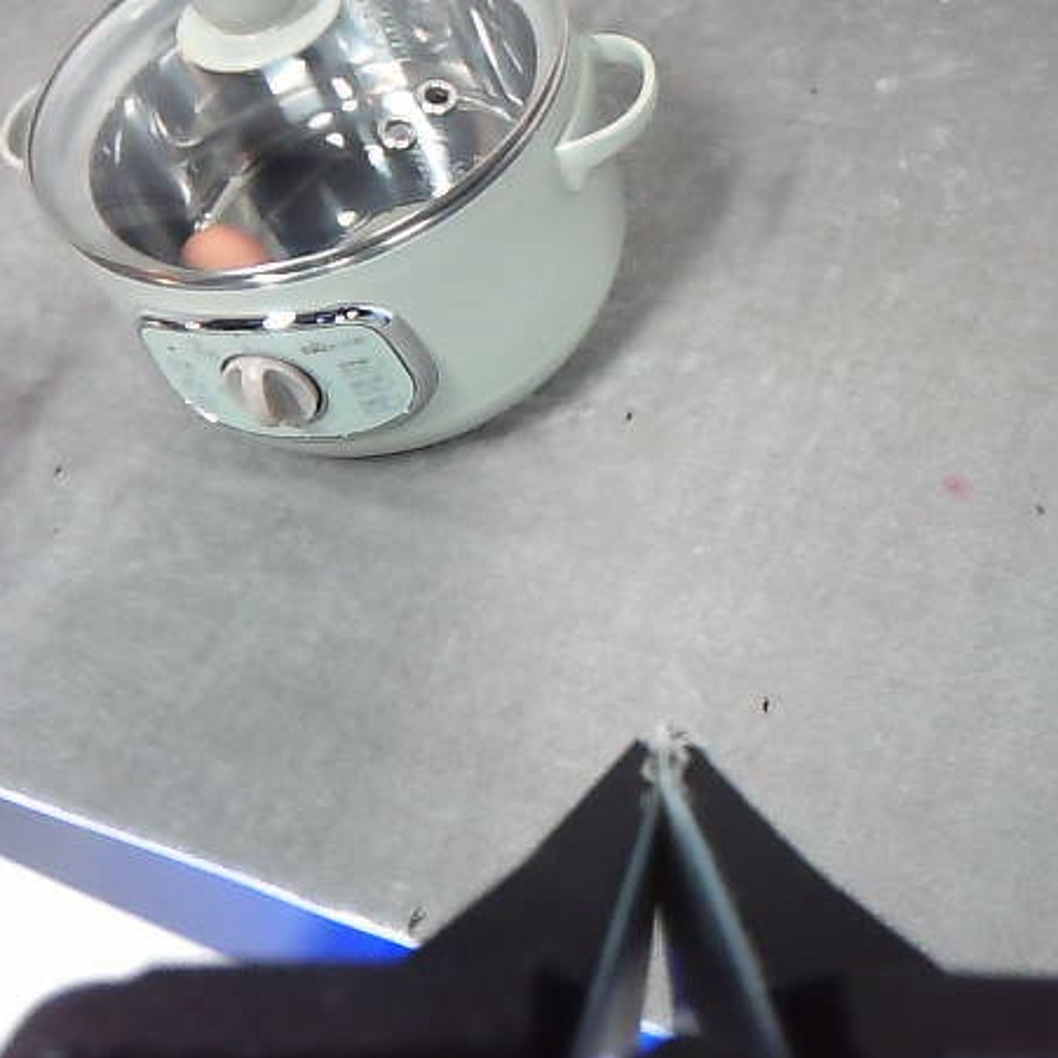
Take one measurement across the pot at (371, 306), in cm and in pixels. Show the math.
Actual size ~ 24.0 cm
Edge pixels: (57, 228), (625, 228)
Size in pixels = 625 - 57 = 568 px
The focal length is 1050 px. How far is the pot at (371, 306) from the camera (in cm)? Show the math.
Depth = focal length * actual size / size in pixels = 1050 * 24.0 / 568 = 44.4 cm
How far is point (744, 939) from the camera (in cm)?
8.4
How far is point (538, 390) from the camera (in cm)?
52.6
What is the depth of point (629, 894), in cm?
9.7
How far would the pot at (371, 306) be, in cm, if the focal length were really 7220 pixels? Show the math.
Depth = focal length * actual size / size in pixels = 7220 * 24.0 / 568 = 305.1 cm
